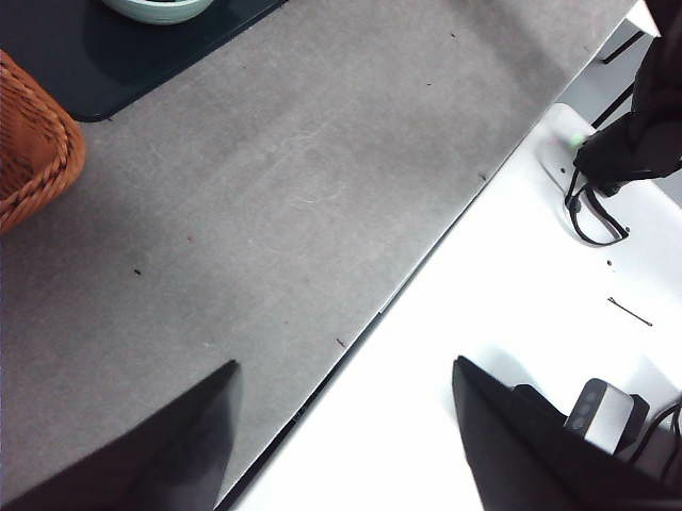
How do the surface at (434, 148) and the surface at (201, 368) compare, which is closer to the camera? the surface at (201, 368)
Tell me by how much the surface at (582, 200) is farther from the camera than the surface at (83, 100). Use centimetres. about 14.4 centimetres
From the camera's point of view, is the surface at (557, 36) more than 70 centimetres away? no
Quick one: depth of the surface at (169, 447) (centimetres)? about 8.2 centimetres
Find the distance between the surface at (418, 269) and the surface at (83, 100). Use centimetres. about 29.5 centimetres
